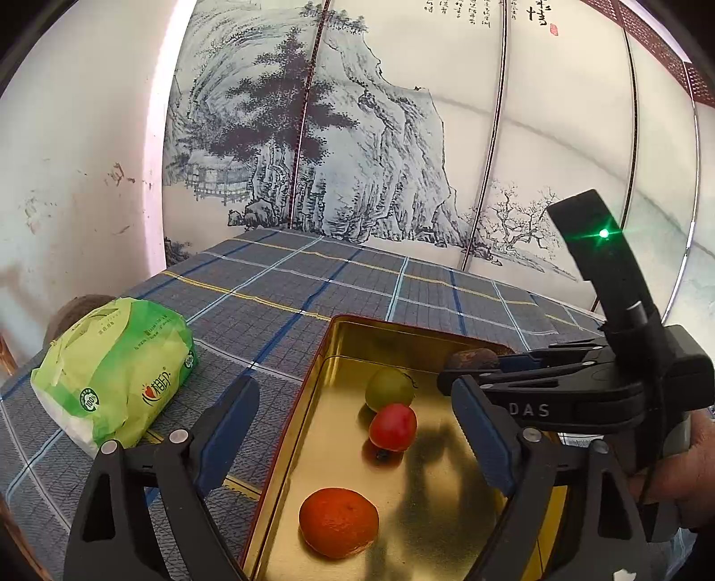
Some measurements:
In terms of depth, which comes first from the camera: point (431, 446) or point (458, 231)? Answer in a sentence. That's point (431, 446).
depth from camera for point (276, 393)
Tell me briefly. Roughly 0.211 metres.
What's the range from the camera to point (493, 383)? Tell me briefly. Maybe 0.124 metres.
